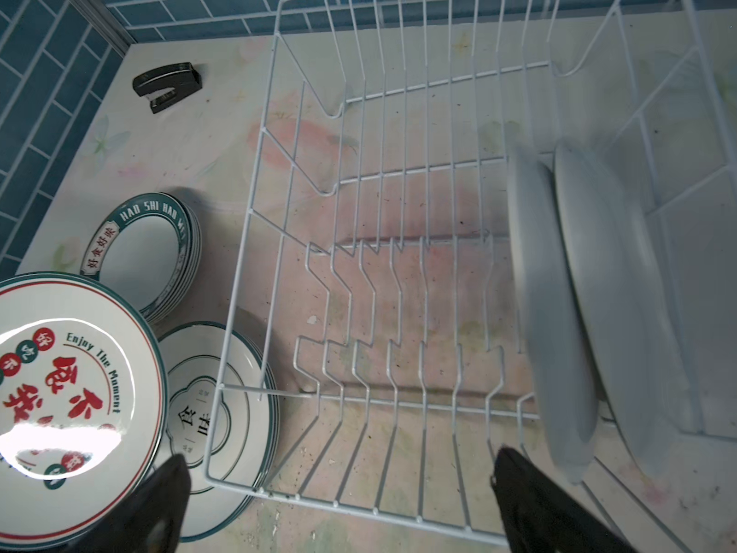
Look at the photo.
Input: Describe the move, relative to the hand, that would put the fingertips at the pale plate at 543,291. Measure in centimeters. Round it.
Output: right by 9 centimetres, up by 3 centimetres, forward by 6 centimetres
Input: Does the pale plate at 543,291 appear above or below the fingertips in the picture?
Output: above
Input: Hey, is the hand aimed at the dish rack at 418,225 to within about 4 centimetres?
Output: no
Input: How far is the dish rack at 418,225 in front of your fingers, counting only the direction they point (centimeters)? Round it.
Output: 28 centimetres
